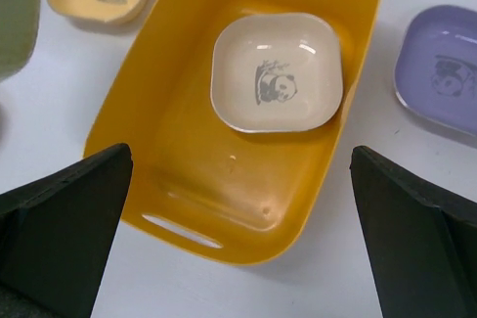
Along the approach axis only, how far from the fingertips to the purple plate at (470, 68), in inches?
Something like 9.3 inches.
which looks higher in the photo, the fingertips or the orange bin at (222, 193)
In the photo, the fingertips appear higher than the orange bin at (222, 193).
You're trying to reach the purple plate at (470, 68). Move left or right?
Right, I think.
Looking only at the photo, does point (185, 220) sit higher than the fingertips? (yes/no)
No.
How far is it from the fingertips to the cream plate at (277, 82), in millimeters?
309 millimeters away.
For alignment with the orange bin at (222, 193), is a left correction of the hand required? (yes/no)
yes
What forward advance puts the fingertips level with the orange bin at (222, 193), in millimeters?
Something like 116 millimeters.
